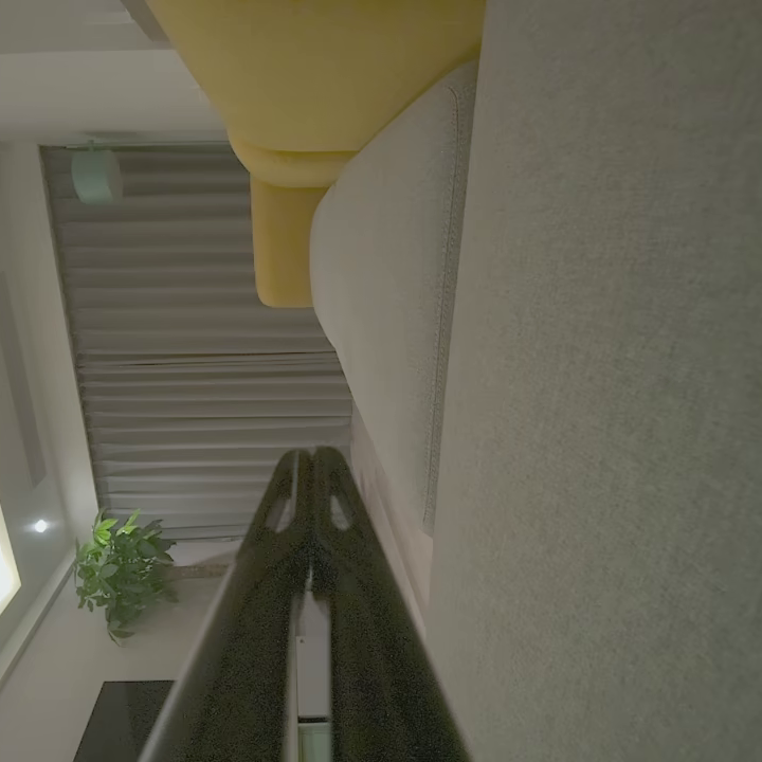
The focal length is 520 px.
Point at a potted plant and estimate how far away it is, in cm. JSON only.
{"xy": [121, 572], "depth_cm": 337.8}
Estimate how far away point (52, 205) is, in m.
3.41
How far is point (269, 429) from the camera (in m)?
4.02
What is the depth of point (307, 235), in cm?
271.4
